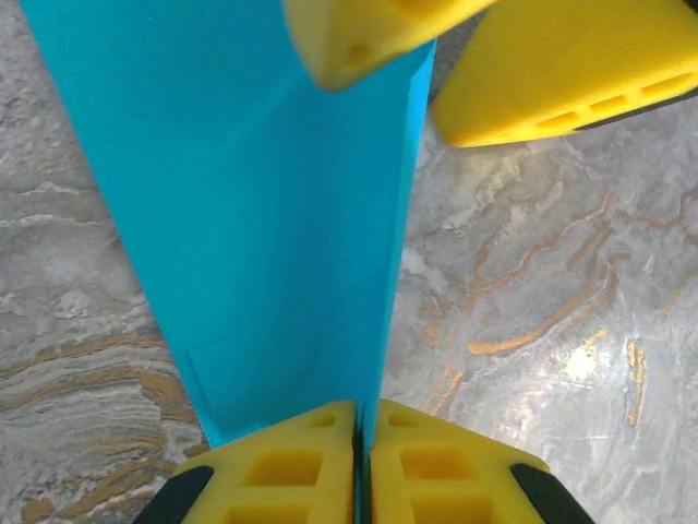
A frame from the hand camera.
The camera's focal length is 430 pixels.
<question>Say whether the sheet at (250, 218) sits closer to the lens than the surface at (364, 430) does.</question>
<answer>no</answer>
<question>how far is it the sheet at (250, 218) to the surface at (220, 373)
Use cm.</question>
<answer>3.7 cm</answer>
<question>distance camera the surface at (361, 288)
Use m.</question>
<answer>0.108 m</answer>
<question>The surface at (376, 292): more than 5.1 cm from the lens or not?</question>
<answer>yes</answer>
